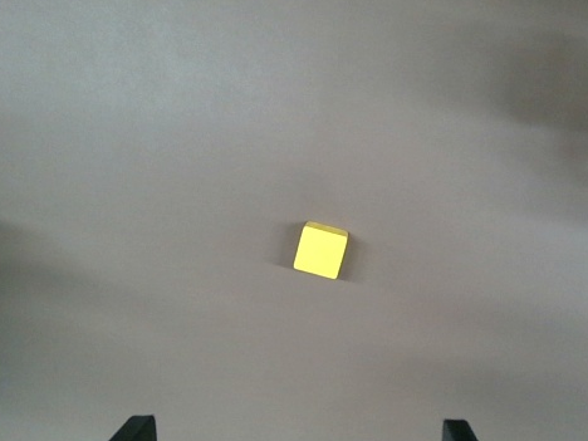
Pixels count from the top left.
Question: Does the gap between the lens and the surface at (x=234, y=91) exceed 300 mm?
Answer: yes

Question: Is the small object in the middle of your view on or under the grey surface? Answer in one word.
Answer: On

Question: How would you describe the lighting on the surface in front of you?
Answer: The lighting is soft and uneven, with blurry shadows across the grey surface.

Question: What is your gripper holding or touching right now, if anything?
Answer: My gripper doesn't appear to be holding or touching anything.

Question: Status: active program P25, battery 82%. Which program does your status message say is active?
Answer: The active program is P25.

